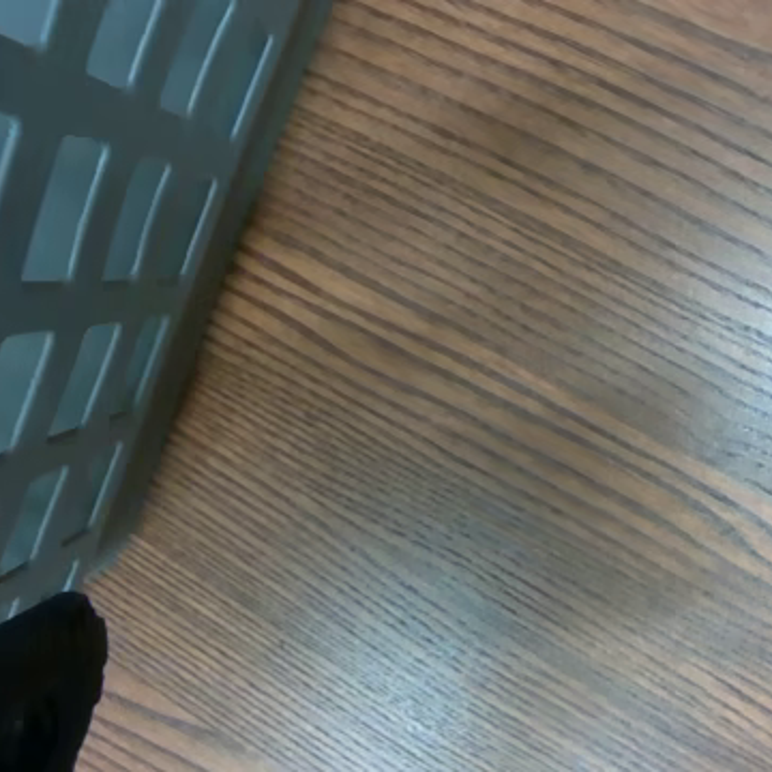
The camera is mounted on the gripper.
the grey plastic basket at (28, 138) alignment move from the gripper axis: left by 6.9 centimeters / up by 6.0 centimeters
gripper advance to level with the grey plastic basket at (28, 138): 4.3 centimeters
